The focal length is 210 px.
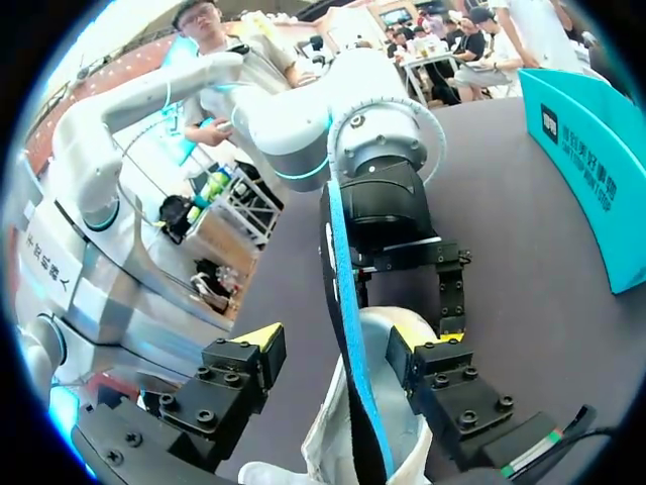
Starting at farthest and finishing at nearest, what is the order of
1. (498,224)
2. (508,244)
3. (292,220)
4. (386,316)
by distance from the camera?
(292,220), (498,224), (508,244), (386,316)

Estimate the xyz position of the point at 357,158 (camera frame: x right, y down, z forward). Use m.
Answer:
(0.019, -0.084, 0.184)

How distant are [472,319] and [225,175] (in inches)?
81.84

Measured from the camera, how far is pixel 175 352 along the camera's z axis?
45.6 centimetres

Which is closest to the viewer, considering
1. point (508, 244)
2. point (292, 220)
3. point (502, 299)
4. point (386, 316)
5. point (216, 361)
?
point (216, 361)

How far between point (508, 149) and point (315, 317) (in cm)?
45.7

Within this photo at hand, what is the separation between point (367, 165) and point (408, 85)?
2360mm

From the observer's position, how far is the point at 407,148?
172 mm

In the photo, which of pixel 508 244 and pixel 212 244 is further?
pixel 212 244

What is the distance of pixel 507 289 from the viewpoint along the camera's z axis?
6.96 inches

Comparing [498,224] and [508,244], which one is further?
[498,224]

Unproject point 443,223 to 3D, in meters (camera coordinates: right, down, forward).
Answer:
(0.151, -0.035, 0.275)

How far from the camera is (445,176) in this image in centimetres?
32.2

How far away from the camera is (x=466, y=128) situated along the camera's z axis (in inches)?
14.28

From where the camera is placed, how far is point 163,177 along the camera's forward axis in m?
1.689

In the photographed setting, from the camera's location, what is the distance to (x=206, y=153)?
1542mm

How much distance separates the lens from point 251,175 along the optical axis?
194.8 centimetres

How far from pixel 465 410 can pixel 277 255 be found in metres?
0.451

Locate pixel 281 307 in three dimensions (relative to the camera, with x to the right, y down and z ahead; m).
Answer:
(-0.099, 0.103, 0.354)

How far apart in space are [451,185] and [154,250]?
248.1 centimetres

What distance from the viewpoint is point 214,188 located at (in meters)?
1.613

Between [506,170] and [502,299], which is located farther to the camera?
[506,170]

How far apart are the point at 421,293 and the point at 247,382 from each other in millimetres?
221
